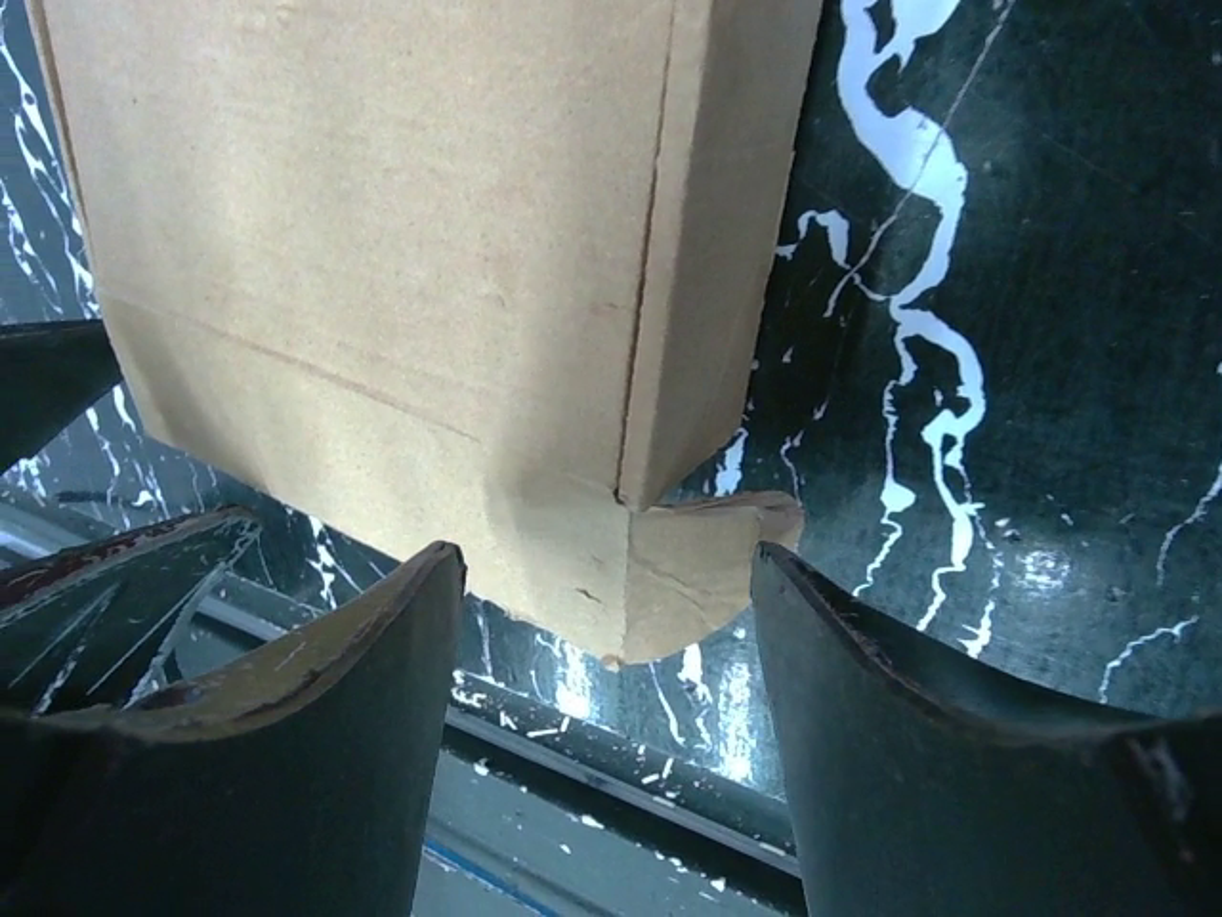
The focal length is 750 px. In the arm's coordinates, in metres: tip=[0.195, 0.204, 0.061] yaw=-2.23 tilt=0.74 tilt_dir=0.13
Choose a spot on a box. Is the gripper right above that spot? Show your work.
Box: at (430, 258)
Where the gripper would land: (610, 563)
Offset right in the image ~ -0.036 m
Offset up in the image ~ 0.058 m
Image right, in the arm's axes = (cos(yaw), sin(yaw)) = (cos(-2.23), sin(-2.23)) = (-0.612, -0.790)
Image up, in the arm's axes = (-sin(yaw), cos(yaw)) = (0.790, -0.612)
Move = offset right * image right + offset up * image up = -0.036 * (-0.612, -0.790) + 0.058 * (0.790, -0.612) = (0.068, -0.007) m
Goal = tip + move = (0.195, 0.204) + (0.068, -0.007) = (0.263, 0.197) m
Distance to move = sqrt(0.068**2 + (-0.007)**2) = 0.068 m
Lined up (within 0.02 m)? 0.068 >= 0.02, so no
